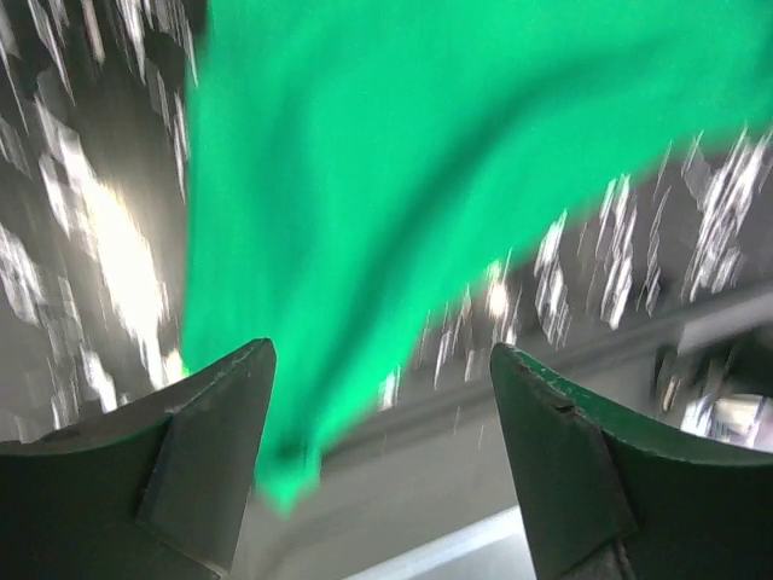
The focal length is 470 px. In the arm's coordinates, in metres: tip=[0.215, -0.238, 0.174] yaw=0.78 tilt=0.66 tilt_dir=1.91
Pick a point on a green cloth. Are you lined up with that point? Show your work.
Green cloth: pixel (384, 144)
Where the gripper would land if lowered vertically: (304, 259)
Offset right in the picture ≈ 0.050 m
Offset up in the picture ≈ 0.069 m
Picture right, in the arm's axes = (cos(yaw), sin(yaw)) = (cos(0.78), sin(0.78)) = (0.711, 0.703)
Picture up, in the arm's axes = (-sin(yaw), cos(yaw)) = (-0.703, 0.711)
Move = offset right × picture right + offset up × picture up = 0.050 × (0.711, 0.703) + 0.069 × (-0.703, 0.711) = (-0.013, 0.084) m
New position = tip + move = (0.215, -0.238) + (-0.013, 0.084) = (0.202, -0.154) m
Length of the move = √((-0.013)² + 0.084²) = 0.085 m
Lined up (within 0.02 m)? 0.085 ≥ 0.02, so no
